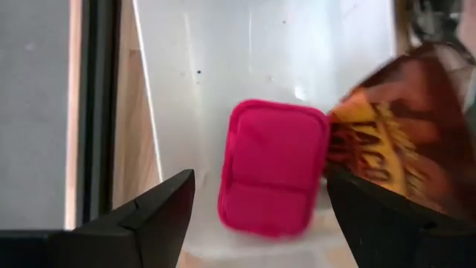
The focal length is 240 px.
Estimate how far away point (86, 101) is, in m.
0.196
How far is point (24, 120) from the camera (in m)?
1.109
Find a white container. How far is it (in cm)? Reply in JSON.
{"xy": [193, 74], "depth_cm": 19.9}
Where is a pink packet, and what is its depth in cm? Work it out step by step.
Position in the image: (274, 167)
Opposite edges: (261, 235), (283, 103)
Size in the image = √((283 - 261)² + (235 - 103)²) = 134 px
Real size ≈ 6.5 cm
Distance = focal length × real size / size in the image = 240 × 6.5 / 134 = 11.6 cm
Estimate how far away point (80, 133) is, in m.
0.198
